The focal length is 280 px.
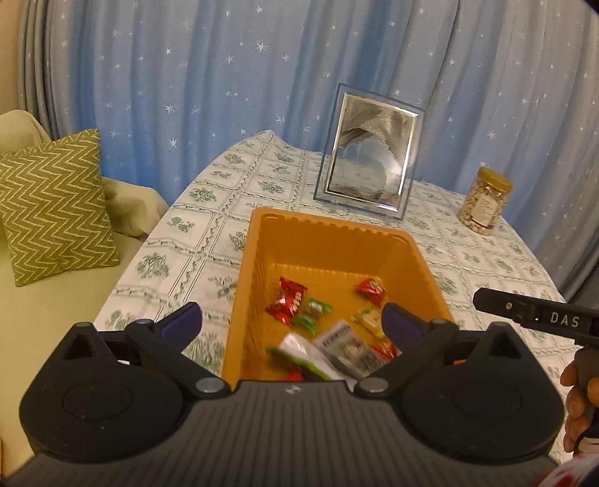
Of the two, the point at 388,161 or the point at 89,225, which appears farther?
the point at 89,225

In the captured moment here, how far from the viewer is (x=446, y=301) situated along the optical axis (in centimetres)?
35.7

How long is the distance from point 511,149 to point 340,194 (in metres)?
0.66

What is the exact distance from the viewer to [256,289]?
0.848 ft

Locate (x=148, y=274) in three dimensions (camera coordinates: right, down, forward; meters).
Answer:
(-0.167, 0.044, 0.293)

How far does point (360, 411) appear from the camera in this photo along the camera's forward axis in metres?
0.05

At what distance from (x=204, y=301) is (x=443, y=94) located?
763 millimetres

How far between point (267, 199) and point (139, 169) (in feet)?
2.28

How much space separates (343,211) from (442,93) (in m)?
0.49

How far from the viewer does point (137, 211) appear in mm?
769

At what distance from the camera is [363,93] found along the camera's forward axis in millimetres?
442

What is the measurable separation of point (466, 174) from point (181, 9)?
3.242 feet

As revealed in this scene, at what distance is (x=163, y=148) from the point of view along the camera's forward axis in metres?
0.80

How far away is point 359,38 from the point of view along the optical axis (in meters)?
0.59

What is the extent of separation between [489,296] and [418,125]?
0.39 m

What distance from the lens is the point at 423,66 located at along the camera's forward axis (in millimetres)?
565

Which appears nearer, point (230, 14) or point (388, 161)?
point (388, 161)

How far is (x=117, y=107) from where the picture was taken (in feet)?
2.45

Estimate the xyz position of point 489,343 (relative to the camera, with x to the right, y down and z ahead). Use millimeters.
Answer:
(62, 34, 67)

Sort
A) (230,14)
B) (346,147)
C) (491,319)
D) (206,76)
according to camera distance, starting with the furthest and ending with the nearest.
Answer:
(206,76) → (230,14) → (346,147) → (491,319)

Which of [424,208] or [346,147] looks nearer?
[346,147]

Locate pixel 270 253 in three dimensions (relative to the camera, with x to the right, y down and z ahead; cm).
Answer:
(-2.7, 2.0, 34.5)

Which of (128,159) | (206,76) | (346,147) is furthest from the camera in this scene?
(128,159)
